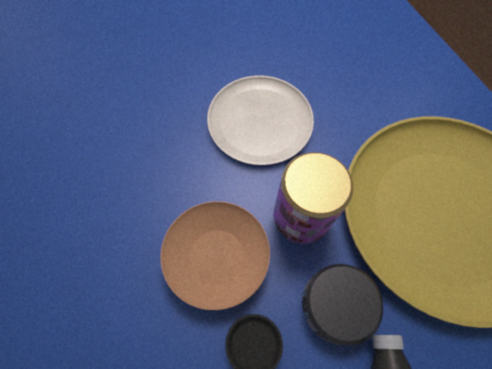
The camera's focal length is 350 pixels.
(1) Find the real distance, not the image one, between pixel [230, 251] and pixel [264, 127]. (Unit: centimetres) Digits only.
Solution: 19
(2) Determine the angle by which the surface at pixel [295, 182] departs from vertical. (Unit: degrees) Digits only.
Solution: 90
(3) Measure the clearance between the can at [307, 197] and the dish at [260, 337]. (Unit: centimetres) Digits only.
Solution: 10
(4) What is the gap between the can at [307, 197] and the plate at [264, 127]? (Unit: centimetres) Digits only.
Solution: 4
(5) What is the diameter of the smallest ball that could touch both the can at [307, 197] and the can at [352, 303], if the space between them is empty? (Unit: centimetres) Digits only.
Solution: 4
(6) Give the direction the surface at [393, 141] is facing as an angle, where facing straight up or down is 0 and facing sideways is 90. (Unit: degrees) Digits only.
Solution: 22
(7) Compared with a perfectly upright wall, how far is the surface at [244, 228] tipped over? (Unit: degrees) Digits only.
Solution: 52
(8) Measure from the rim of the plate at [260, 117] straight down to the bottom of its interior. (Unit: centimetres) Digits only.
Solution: 1
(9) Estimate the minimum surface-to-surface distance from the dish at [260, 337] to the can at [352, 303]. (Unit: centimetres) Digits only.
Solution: 3
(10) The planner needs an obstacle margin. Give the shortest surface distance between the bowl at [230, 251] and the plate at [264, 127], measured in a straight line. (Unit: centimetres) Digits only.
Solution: 7
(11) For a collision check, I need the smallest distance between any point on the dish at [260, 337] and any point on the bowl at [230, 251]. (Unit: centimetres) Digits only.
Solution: 2
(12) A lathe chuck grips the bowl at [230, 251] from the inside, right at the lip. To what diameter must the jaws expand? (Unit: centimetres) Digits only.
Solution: 12
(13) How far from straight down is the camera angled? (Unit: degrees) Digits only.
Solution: 24
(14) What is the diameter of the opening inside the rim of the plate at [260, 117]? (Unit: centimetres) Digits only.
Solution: 15
